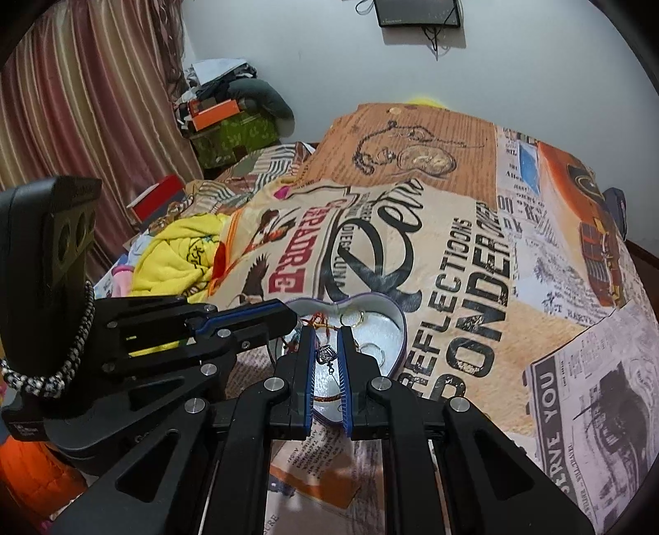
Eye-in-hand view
If you measured from the camera, would pixel 487,303 or pixel 391,87 be closer?
Answer: Pixel 487,303
At what distance from the camera does pixel 383,382 appear, in mm?
Answer: 78 mm
Report the depth value at pixel 379,164. (in mm)
Answer: 486 mm
In this photo, does pixel 295,386 lie less than 200 mm from the point the shot was taken from? True or false?
Answer: True
In the actual world, pixel 391,87 is how far from pixel 296,272, in mm?
Answer: 1332 mm
Which one is farther, camera-wise: pixel 296,272 or pixel 312,476?
Answer: Pixel 296,272
